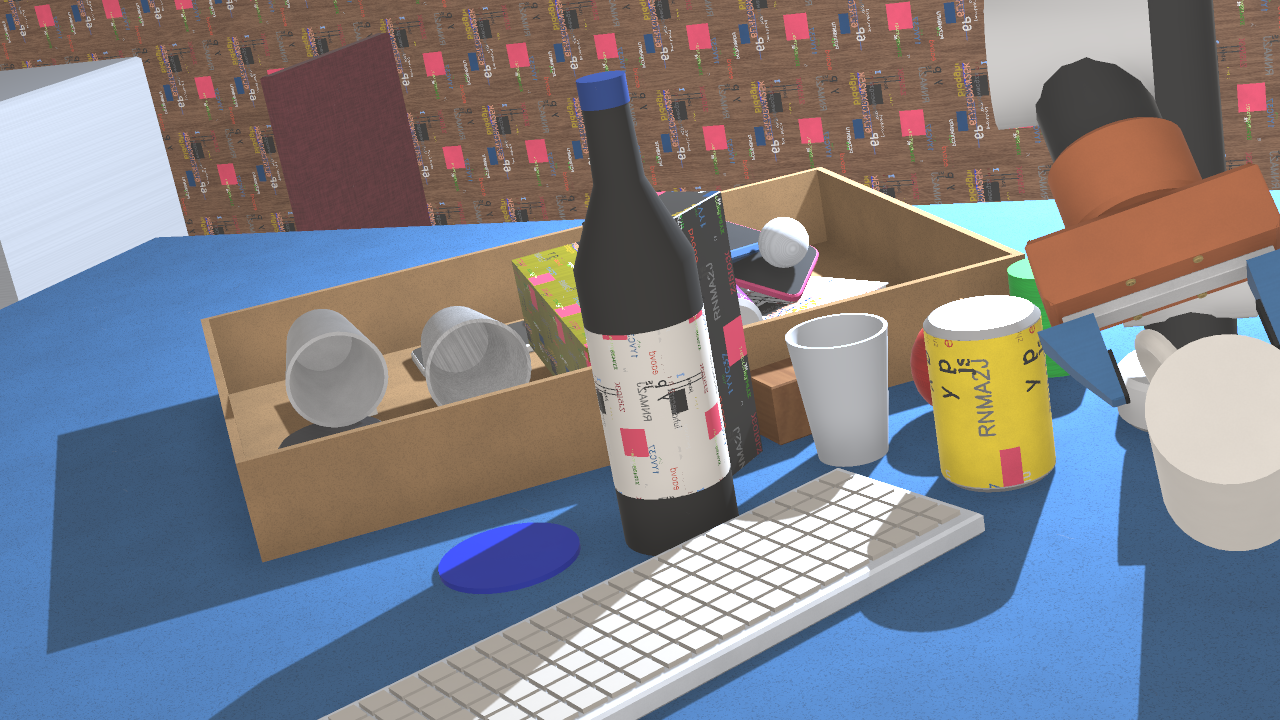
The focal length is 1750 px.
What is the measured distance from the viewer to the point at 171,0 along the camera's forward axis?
18.237 ft

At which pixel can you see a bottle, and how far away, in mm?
(647,340), 1061 mm

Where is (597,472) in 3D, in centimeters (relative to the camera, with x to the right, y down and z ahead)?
(-3.1, 8.1, 126.0)

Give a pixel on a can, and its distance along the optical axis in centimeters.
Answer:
(990, 393), 108.8 centimeters

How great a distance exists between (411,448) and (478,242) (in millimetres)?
753

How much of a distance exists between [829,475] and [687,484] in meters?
0.106

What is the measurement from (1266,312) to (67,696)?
2.387 ft

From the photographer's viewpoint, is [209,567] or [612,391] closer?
[612,391]

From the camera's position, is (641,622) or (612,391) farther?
(612,391)

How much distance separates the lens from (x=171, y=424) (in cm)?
153.1

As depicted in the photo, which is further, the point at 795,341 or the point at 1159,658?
the point at 795,341

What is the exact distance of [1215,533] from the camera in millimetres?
864

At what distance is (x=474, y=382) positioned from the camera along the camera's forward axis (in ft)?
4.754

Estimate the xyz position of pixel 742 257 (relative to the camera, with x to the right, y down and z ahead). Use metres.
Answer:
(0.086, -0.086, 1.469)

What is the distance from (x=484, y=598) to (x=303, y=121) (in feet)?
9.609

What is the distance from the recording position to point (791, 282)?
1474 mm

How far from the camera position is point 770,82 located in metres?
4.838

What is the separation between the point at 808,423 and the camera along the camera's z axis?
1.253 metres

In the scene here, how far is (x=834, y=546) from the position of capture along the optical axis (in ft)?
3.424
